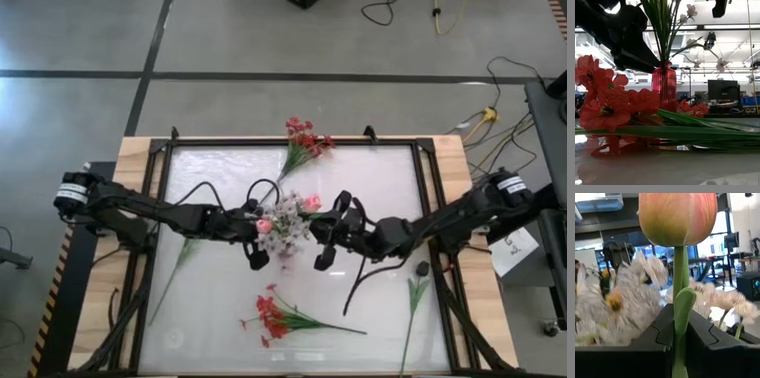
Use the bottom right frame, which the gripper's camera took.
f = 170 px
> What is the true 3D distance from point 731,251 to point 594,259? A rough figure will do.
Somewhere around 3.0 metres.
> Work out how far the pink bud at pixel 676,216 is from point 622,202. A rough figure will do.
The distance is about 4.1 metres.
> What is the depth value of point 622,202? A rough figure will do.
Around 3.6 metres.
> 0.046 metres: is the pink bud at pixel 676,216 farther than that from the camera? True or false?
true
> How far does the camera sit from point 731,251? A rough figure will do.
Roughly 3.6 metres from the viewpoint.
